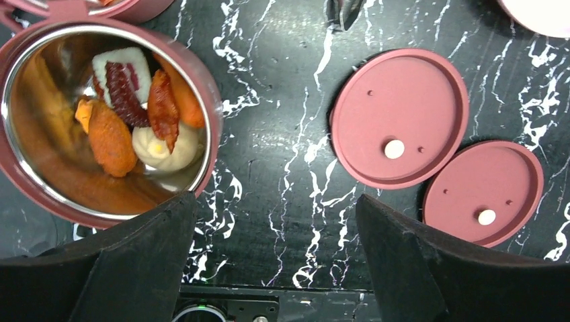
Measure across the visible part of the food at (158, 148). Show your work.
Physical span ≈ 5.5 cm
Edges: (135, 151), (198, 144)
Span in the image = sqrt((198 - 135)^2 + (151 - 144)^2) = 63 px
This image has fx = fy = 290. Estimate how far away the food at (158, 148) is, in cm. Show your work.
Depth = focal length * physical span / span in the image = 290 * 5.5 / 63 = 25.3 cm
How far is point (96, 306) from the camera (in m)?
0.069
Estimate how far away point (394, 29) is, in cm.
27.3
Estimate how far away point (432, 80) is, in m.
0.292
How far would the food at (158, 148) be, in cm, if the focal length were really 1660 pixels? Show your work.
Depth = focal length * physical span / span in the image = 1660 * 5.5 / 63 = 144.9 cm
